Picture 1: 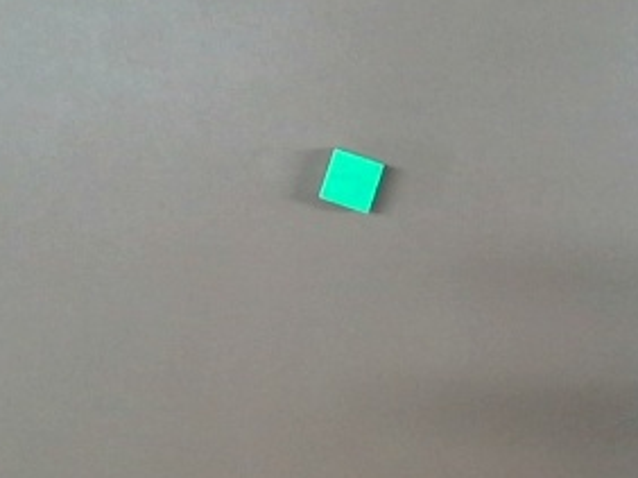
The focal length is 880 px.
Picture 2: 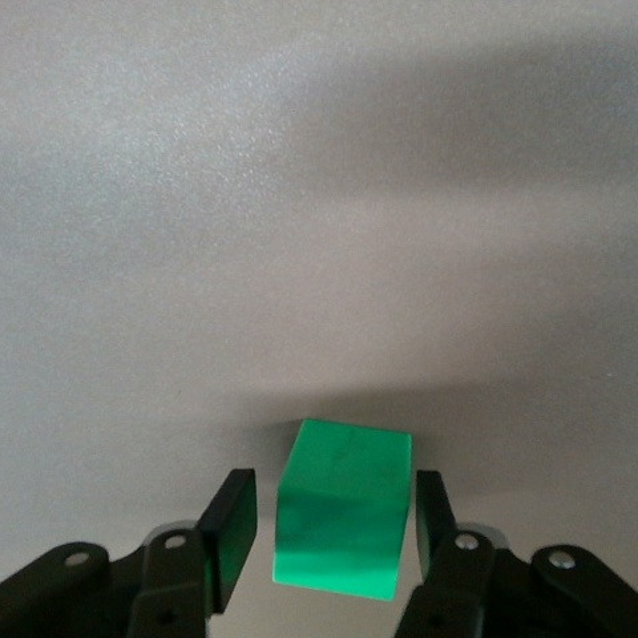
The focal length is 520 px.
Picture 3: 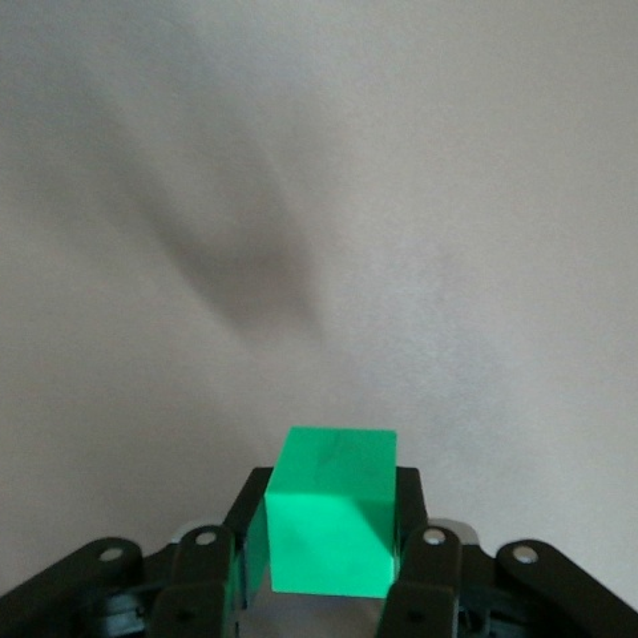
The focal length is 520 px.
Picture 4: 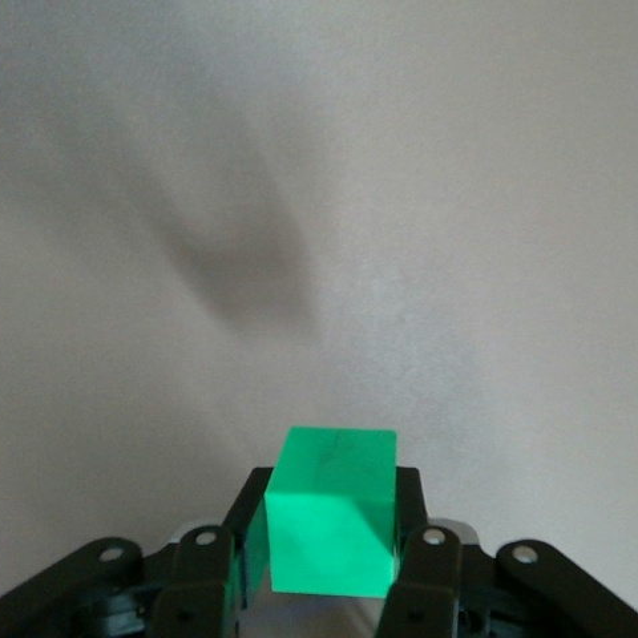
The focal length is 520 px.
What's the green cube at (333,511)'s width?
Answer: 3 centimetres.
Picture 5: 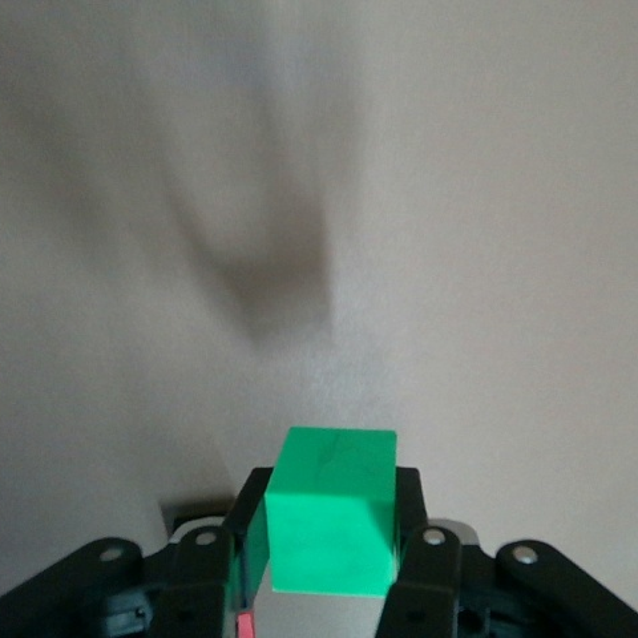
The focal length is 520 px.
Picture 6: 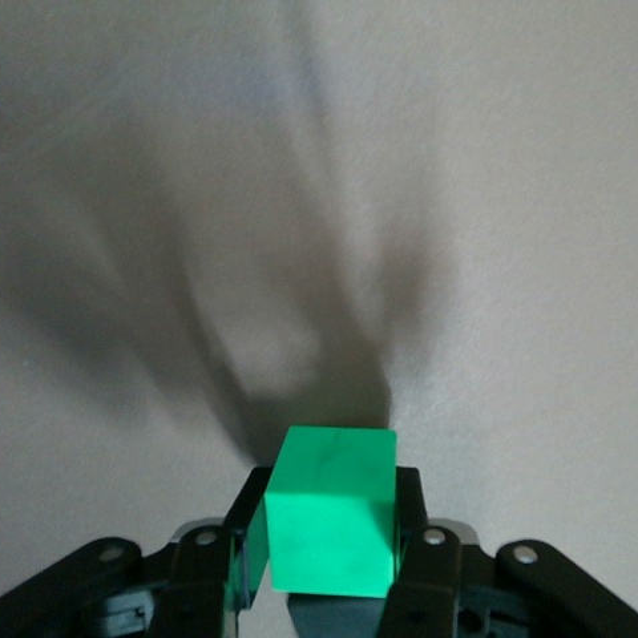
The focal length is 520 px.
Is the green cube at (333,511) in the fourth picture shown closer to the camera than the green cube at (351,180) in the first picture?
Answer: Yes.
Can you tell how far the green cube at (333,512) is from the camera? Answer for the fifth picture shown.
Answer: 13 centimetres.
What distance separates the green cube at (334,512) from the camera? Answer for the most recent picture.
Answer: 13 centimetres.
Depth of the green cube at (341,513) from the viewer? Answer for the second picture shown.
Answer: 13 centimetres.
